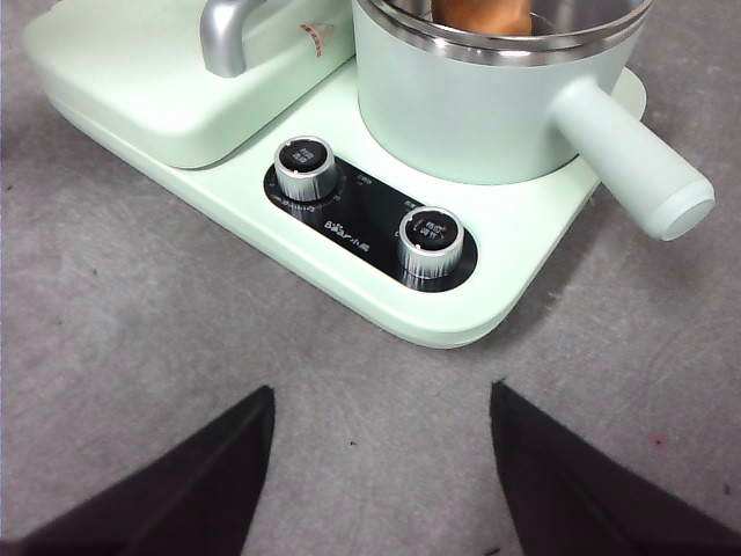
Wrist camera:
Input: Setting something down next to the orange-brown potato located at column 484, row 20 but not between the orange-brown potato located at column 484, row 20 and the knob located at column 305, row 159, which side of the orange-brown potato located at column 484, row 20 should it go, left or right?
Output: Right.
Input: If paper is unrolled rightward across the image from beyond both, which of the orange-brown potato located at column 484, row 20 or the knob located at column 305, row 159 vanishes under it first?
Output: The knob.
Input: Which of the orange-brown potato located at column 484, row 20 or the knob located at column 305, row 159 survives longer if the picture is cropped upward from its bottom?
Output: The orange-brown potato.
